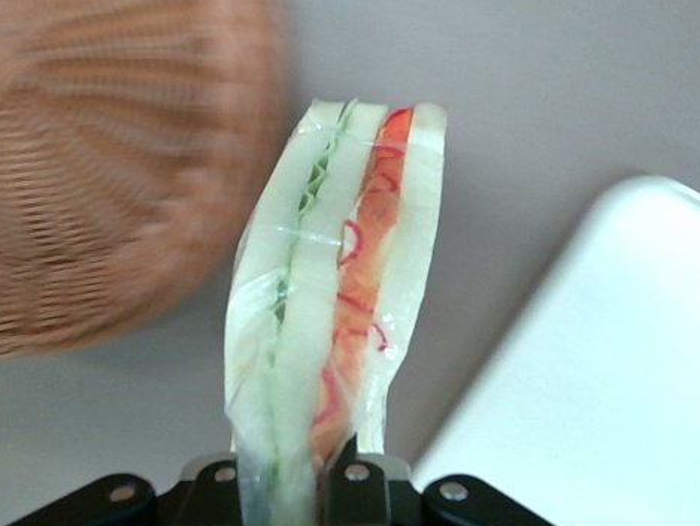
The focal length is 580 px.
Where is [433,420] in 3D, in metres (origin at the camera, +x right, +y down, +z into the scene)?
(0.053, 0.100, 0.371)

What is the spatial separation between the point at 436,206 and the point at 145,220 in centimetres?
20.8

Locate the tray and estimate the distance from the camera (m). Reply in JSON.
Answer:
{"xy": [660, 399], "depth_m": 0.358}

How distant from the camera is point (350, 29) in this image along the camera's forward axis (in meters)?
0.29

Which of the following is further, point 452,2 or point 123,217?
point 123,217

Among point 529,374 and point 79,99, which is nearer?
point 79,99

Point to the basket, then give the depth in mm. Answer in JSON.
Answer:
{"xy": [35, 100], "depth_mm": 300}

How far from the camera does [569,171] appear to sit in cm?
31.5

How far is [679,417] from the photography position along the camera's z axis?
0.36 meters

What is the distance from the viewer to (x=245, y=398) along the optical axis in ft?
0.42

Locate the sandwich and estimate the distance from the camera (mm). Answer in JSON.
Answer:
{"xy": [336, 295], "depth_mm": 138}

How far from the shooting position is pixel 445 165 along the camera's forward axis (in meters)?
0.32

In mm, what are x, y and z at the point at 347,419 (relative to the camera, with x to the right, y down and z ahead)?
(-1, 34, 129)

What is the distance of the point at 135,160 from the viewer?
30.8 centimetres

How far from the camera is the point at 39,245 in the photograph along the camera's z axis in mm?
324

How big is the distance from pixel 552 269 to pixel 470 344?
2.60 inches

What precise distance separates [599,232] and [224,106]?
0.21 metres

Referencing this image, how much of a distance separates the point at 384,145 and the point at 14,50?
0.23m

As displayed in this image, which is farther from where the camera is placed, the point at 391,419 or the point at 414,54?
the point at 391,419

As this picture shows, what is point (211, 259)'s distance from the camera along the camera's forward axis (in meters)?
0.29
